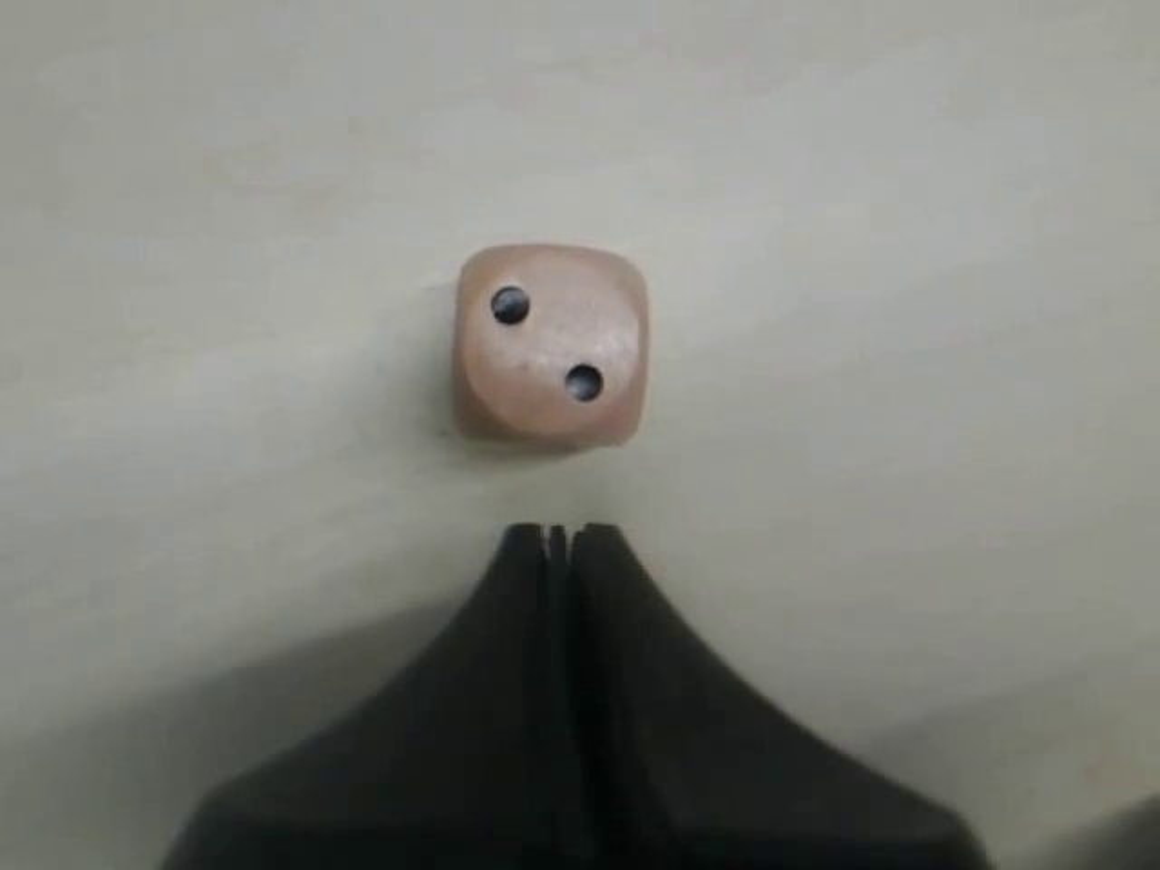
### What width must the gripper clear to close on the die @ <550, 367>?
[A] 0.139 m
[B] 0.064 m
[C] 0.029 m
C

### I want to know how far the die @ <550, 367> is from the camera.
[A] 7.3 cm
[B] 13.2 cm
B

